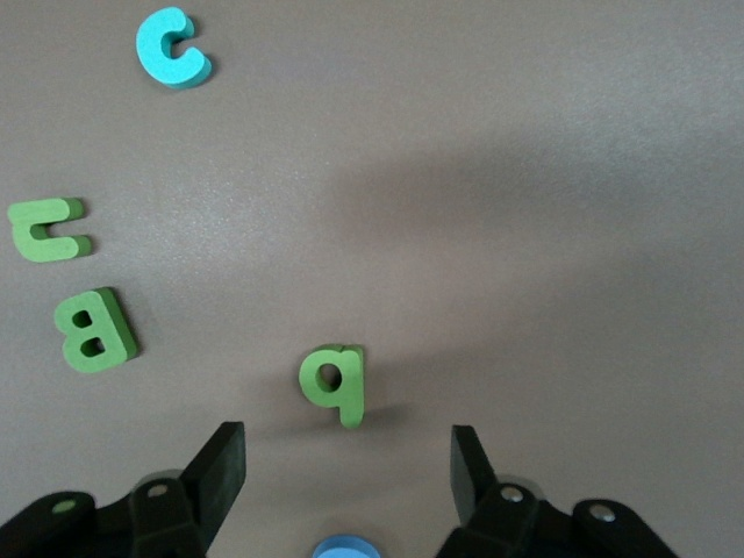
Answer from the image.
Expressed in the hand's own frame, the displacement to the small green letter at x=99, y=343 is 103 mm to the left, 36 mm up and 22 mm forward.
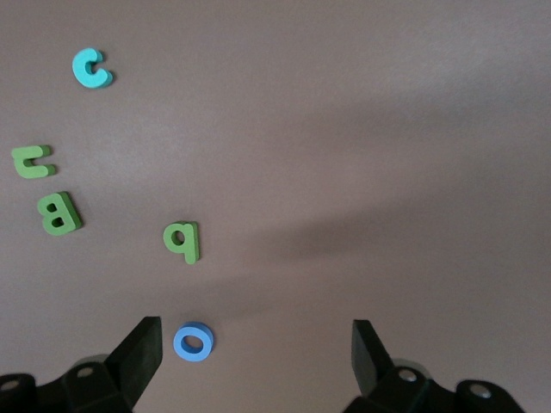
Expressed in the hand's own frame, the displacement to the teal C-shaped letter at x=87, y=58 is 121 mm to the left, 161 mm up and 78 mm forward.
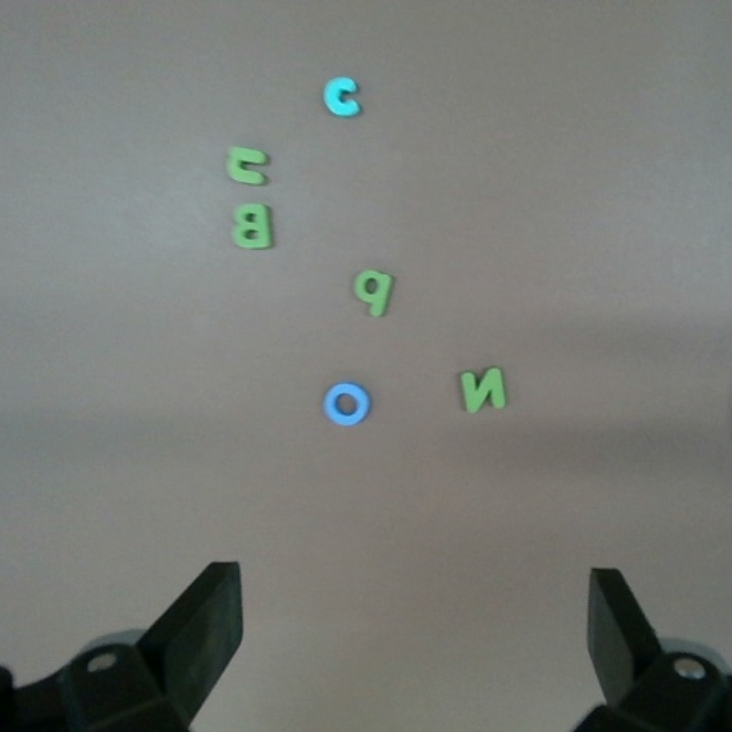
Expressed in the hand's own frame, the displacement to the small green letter at x=490, y=388 is 38 mm to the right, 24 mm up and 296 mm forward.
